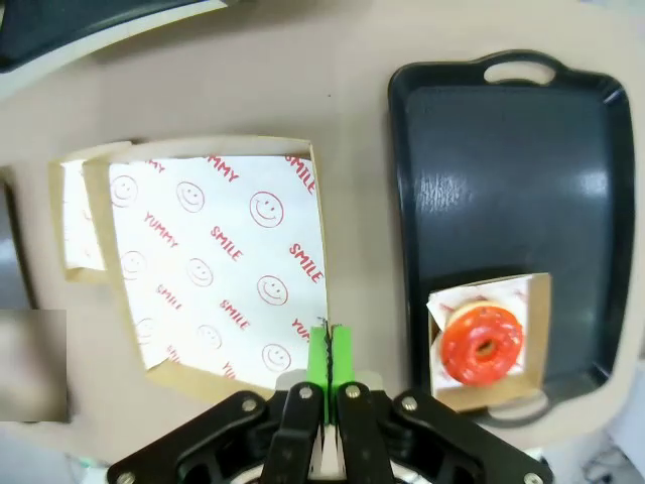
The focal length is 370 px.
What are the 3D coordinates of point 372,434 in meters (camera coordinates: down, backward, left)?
(0.046, -0.083, -0.012)

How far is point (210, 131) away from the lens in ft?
1.119

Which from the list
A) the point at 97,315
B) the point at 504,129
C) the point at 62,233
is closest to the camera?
the point at 504,129

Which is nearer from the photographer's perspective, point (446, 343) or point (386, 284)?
point (446, 343)

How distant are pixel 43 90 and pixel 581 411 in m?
0.856

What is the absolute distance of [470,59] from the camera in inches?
12.27

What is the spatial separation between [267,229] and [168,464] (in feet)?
0.386

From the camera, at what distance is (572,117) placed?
313 millimetres

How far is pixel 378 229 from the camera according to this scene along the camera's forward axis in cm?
35.6

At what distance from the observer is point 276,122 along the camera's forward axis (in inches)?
13.26

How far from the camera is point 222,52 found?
12.69 inches

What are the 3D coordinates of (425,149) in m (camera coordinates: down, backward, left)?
(-0.096, -0.331, -0.098)

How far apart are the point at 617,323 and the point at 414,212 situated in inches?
12.04

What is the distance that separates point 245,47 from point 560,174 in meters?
0.352

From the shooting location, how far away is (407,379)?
390 mm

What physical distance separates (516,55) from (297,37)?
0.696 feet

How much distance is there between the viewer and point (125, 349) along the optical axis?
1.325ft

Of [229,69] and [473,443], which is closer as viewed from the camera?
[473,443]

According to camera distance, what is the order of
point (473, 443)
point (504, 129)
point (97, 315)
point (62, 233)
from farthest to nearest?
point (97, 315) > point (62, 233) > point (504, 129) > point (473, 443)

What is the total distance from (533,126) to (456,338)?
0.757 ft

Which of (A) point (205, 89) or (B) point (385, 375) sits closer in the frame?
(A) point (205, 89)

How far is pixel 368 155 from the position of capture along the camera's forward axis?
1.115 ft

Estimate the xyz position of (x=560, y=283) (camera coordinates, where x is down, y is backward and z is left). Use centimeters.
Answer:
(3.8, -35.3, -26.9)
